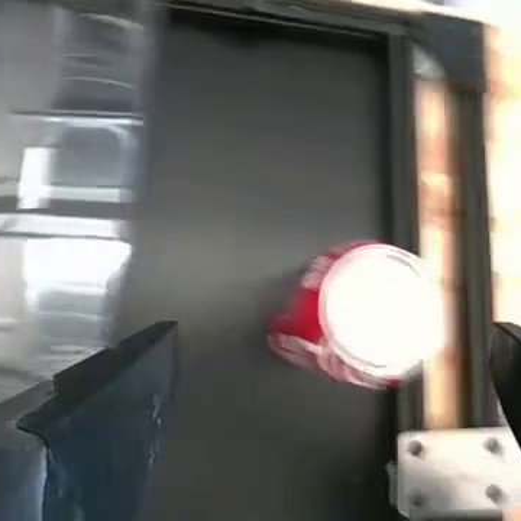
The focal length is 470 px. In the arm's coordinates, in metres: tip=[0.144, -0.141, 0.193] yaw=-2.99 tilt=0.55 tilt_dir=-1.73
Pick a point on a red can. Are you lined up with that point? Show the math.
Red can: at (362, 314)
Where the gripper would land: (246, 343)
Offset right in the image ≈ 0.033 m
Offset up in the image ≈ 0.011 m
Image right, in the arm's axes = (cos(yaw), sin(yaw)) = (cos(-2.99), sin(-2.99)) = (-0.989, -0.151)
Image up, in the arm's axes = (-sin(yaw), cos(yaw)) = (0.151, -0.989)
Move = offset right * image right + offset up * image up = 0.033 * (-0.989, -0.151) + 0.011 * (0.151, -0.989) = (-0.031, -0.016) m
Goal = tip + move = (0.144, -0.141) + (-0.031, -0.016) = (0.113, -0.157) m
Distance to move = sqrt((-0.031)^2 + (-0.016)^2) = 0.035 m
Lined up (within 0.02 m)? 0.035 >= 0.02, so no
